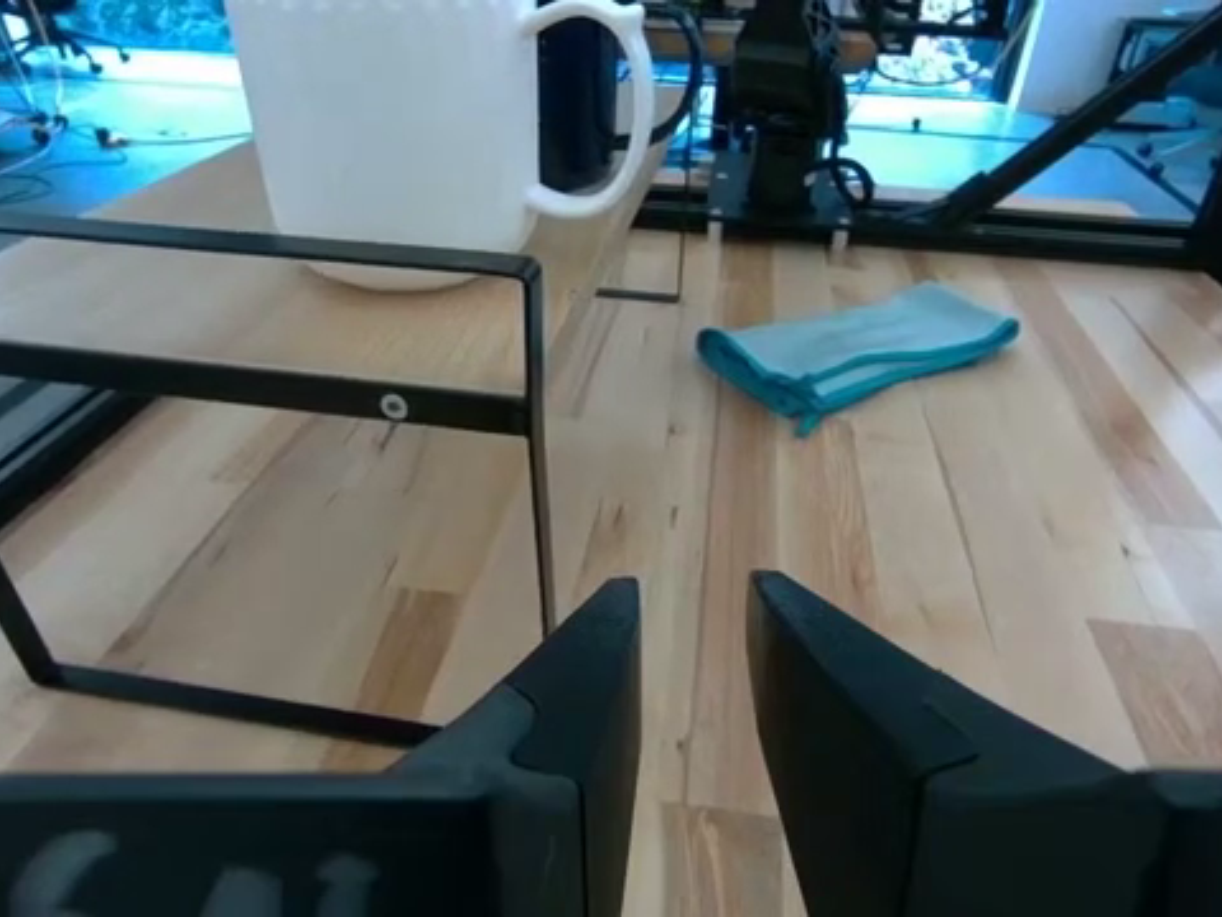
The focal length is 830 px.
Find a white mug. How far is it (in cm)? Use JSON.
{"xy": [388, 80], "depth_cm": 21.0}
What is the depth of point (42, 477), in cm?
40.6
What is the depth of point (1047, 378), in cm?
53.7
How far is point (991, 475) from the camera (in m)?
0.444
